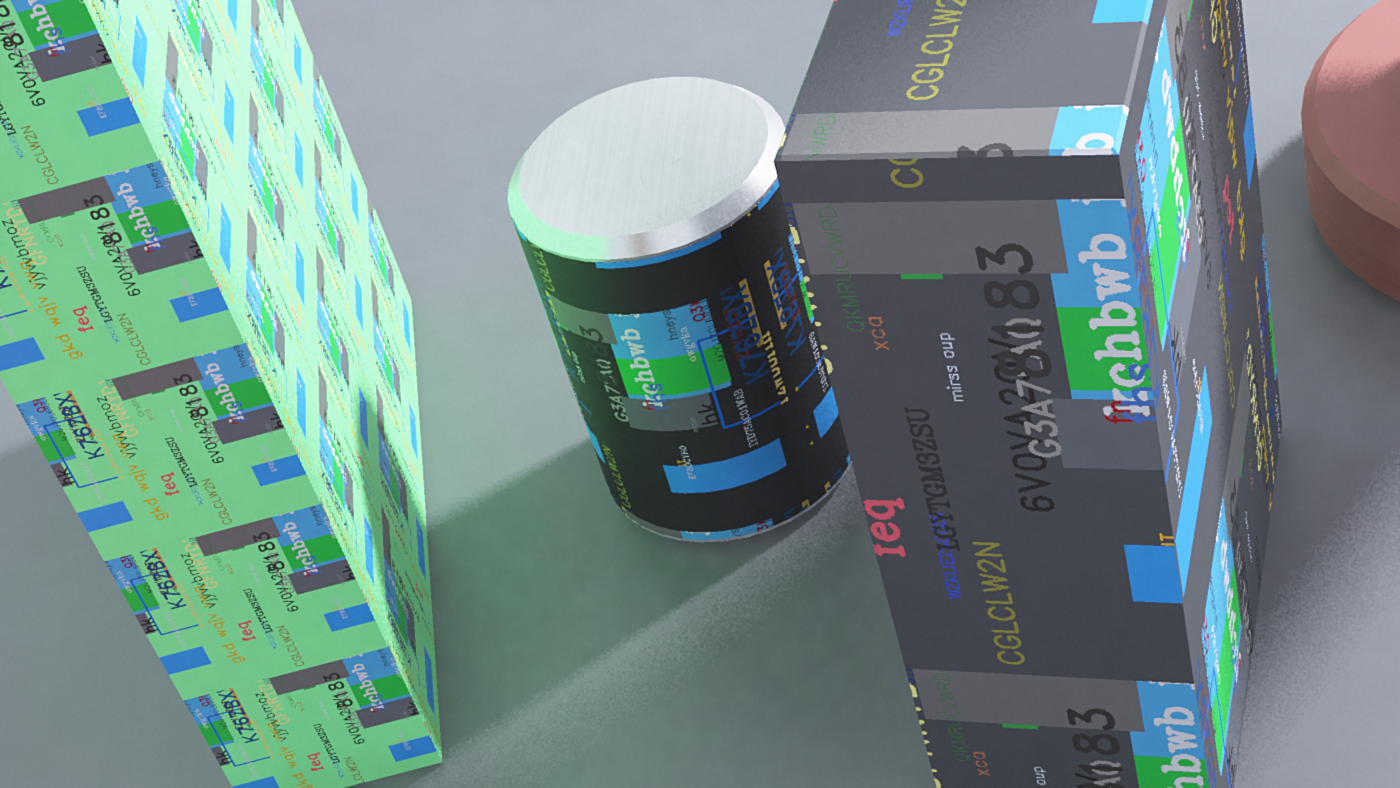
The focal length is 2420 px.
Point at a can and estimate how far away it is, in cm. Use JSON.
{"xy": [682, 306], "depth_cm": 60.6}
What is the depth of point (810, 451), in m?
0.653
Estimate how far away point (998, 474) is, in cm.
47.7
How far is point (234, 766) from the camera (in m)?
0.621
